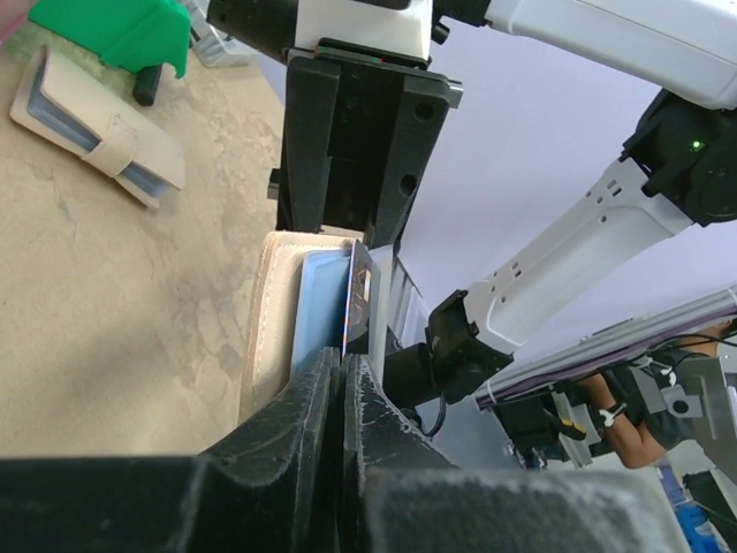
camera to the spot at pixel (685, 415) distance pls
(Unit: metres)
About 0.852 metres from the camera.
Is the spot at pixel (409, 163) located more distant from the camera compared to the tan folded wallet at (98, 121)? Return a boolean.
false
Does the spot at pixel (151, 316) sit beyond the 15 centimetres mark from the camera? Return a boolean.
true
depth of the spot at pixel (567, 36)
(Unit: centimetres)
About 28.6 centimetres from the camera.
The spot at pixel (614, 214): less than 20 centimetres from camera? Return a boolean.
false
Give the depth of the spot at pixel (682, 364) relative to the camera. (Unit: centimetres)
84.1 centimetres from the camera.
